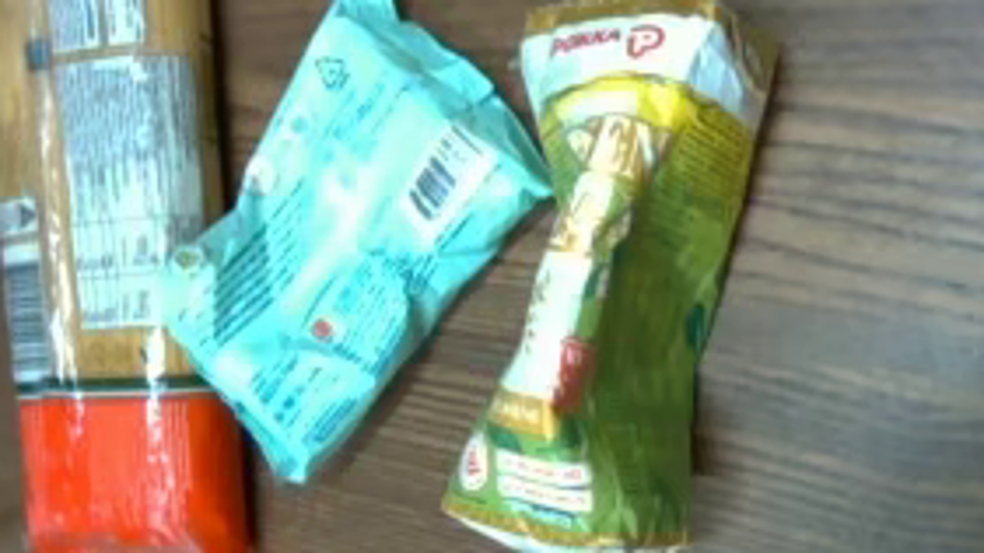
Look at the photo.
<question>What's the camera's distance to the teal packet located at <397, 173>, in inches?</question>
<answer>I'd estimate 12.0 inches.</answer>
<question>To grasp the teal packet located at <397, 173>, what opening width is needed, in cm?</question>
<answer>Somewhere near 7.1 centimeters.</answer>
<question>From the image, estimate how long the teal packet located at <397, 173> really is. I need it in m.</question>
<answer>0.114 meters or so.</answer>
